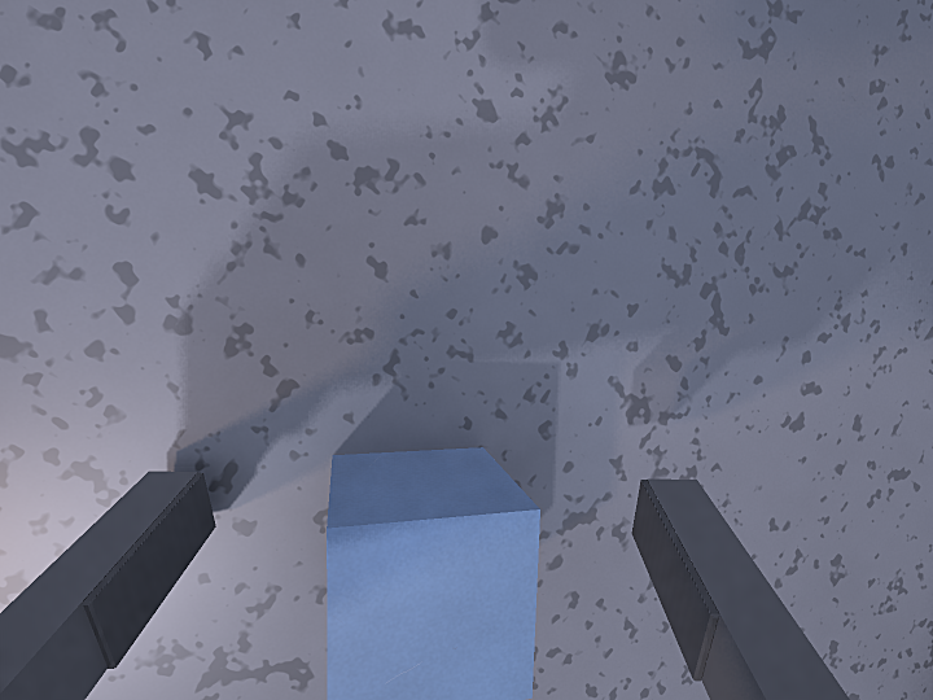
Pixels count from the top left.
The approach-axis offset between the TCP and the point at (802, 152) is 6 centimeters.
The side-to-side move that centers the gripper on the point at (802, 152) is 10 centimeters to the right.
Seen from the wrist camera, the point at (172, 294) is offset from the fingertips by 5 centimeters to the left.
